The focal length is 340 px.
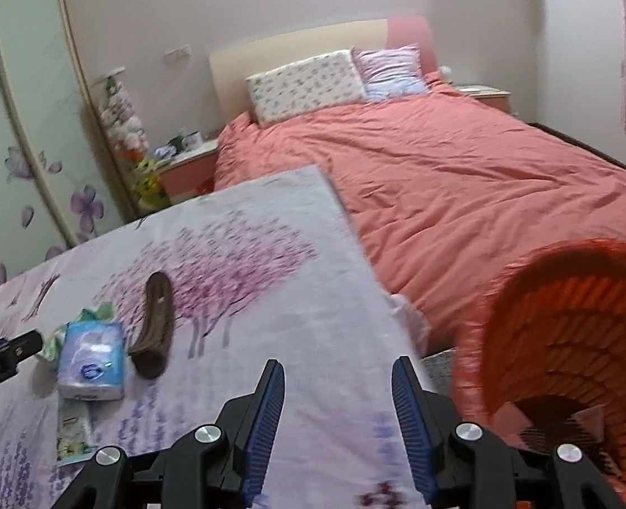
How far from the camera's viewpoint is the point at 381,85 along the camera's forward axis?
1913 millimetres

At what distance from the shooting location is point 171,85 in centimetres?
193.3

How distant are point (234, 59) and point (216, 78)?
160 mm

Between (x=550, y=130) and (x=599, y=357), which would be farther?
(x=550, y=130)

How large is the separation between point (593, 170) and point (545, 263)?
3.181 ft

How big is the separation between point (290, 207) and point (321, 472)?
0.289m

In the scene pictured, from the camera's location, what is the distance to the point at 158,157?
1.920 metres

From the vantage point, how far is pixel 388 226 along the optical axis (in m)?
0.756

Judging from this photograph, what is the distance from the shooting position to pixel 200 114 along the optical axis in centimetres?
208.1

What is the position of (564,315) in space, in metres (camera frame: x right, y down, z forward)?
(0.246, 0.056, 0.269)

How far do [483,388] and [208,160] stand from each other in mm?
1965

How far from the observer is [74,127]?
5.330 ft

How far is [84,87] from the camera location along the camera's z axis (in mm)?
1731

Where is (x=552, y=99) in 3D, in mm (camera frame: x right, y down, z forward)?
(1978, -1385, 2187)

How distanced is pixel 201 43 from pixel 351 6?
3.259ft

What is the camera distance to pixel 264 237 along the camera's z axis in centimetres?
34.0

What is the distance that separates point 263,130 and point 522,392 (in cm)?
177.0

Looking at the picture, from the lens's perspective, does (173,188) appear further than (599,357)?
Yes

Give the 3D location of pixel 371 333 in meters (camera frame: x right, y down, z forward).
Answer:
(0.037, 0.049, 0.209)

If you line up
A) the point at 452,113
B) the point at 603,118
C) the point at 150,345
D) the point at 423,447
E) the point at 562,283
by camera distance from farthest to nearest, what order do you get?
the point at 603,118, the point at 452,113, the point at 562,283, the point at 150,345, the point at 423,447

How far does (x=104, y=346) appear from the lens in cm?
22.3

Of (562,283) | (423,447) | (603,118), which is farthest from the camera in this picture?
(603,118)

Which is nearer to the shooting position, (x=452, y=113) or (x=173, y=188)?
(x=452, y=113)
